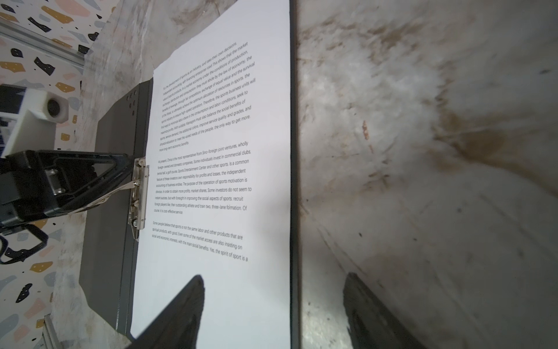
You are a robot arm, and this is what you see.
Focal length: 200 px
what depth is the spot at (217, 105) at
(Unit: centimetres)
That's 17.2 centimetres.

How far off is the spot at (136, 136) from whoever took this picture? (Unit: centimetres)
The camera is 27.3 centimetres from the spot at (136, 136).

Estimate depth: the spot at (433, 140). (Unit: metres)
0.083 metres, roughly.

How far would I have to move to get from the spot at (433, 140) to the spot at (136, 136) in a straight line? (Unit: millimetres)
Estimated: 324 millimetres.

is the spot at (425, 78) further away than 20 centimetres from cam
No.

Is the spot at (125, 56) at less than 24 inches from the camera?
Yes.

